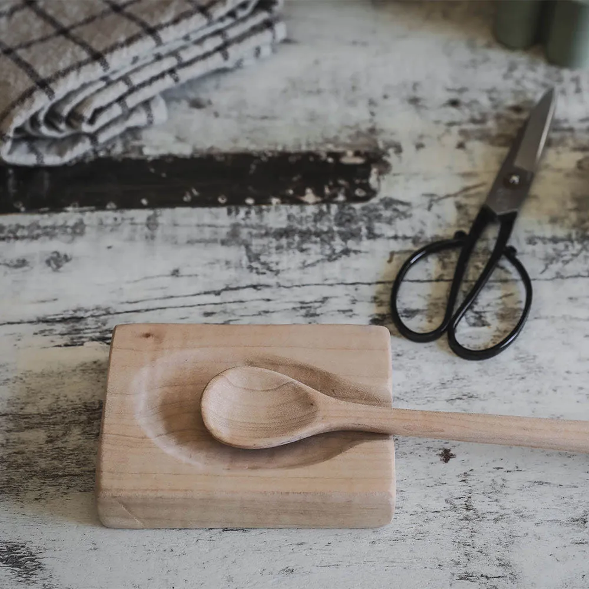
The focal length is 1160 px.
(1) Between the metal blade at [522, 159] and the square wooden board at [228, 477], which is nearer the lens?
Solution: square wooden board
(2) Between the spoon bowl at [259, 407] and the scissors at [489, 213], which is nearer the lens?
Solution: spoon bowl
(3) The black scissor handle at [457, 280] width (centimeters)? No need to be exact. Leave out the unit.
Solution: 8
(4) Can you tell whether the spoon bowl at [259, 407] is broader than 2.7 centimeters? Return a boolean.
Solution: True
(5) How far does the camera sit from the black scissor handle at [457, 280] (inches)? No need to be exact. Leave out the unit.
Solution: 24
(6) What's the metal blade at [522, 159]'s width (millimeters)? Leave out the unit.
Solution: 17
